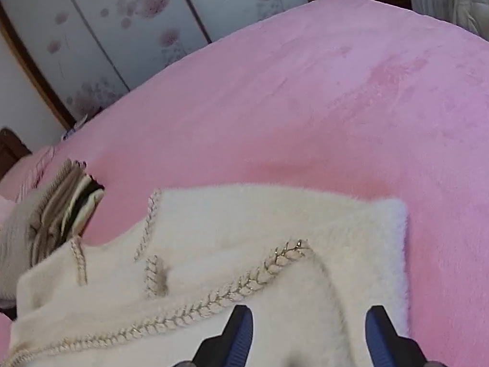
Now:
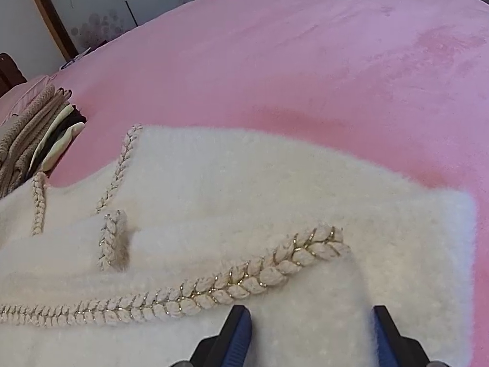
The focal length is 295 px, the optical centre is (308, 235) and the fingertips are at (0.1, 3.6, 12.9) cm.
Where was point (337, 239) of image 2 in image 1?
[303, 246]
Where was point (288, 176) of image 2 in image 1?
[277, 212]
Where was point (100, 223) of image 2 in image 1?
[142, 266]
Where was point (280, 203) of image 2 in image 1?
[273, 233]
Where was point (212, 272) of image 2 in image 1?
[227, 282]
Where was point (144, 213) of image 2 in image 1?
[174, 255]
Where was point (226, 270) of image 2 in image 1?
[237, 279]
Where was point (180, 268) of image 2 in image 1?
[207, 284]
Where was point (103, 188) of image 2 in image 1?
[137, 242]
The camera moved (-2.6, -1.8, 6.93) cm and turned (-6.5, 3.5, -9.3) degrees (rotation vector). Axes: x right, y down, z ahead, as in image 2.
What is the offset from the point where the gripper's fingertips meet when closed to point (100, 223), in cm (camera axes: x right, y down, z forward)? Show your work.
Same point in image 1: (142, 266)
Lens distortion: too large to triangulate
Estimated depth: about 17.1 cm
Right of the camera: about -14.7 cm
Down from the camera: about -0.8 cm
Offset = (right, down, depth) - fingertips = (-14.7, -0.8, 17.1) - (0.1, 3.6, 12.9) = (-14.8, -4.4, 4.2) cm
Between the fingers? no
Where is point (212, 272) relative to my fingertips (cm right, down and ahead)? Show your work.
Same point in image 1: (227, 282)
Lens distortion: small
Without the rotation = (227, 282) rotated by (6.5, -3.5, 9.3) degrees = (204, 234)
Parallax in y = 234 - 272 = -38 px
Pixels from centre = 234 - 235 = -1 px
Depth = (focal length * move down - pixels from centre * move ahead) / parallax = (295 * (-1.8) - (-1) * 6.93) / (-38) = (-531 - (-6.93)) / (-38) = -524.07 / (-38) = 13.8 cm
Right of the camera: about -4.7 cm
Down from the camera: about 1.8 cm
Offset = (right, down, depth) - fingertips = (-4.7, 1.8, 13.8) - (0.1, 3.6, 12.9) = (-4.8, -1.8, 0.9) cm
Between the fingers? maybe
